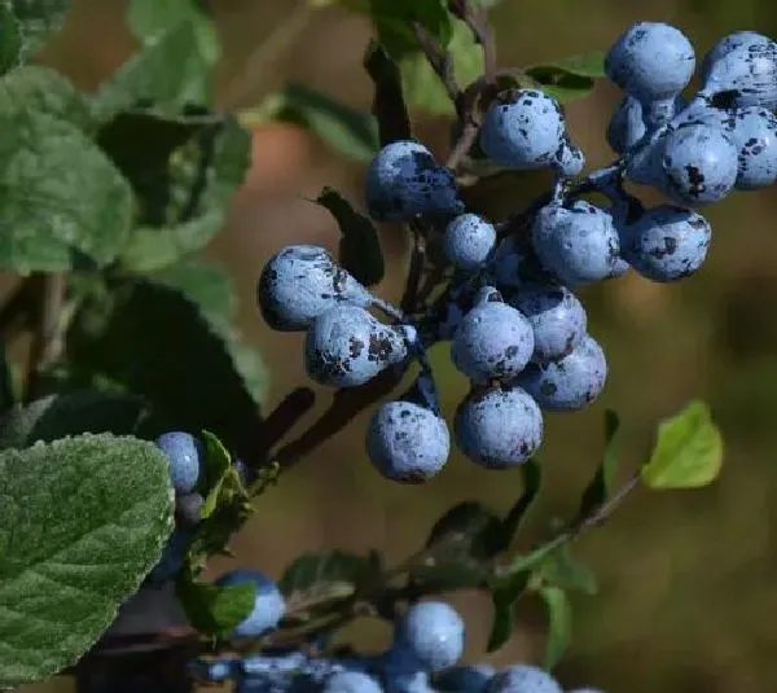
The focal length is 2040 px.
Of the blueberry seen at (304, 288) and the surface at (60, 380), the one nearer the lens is the blueberry seen at (304, 288).
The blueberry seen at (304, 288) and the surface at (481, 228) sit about 1 inch from each other.
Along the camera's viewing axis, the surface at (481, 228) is 10 inches out.
